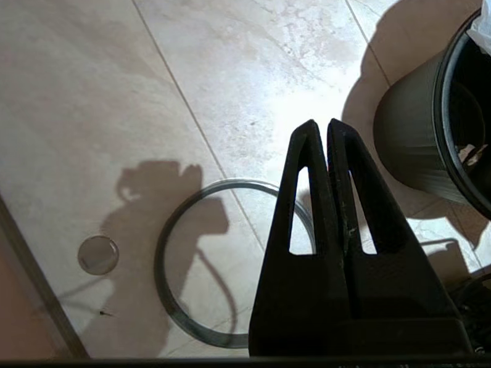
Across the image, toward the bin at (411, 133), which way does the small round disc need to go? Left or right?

right

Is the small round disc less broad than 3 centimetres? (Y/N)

N

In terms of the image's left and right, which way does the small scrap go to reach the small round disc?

left

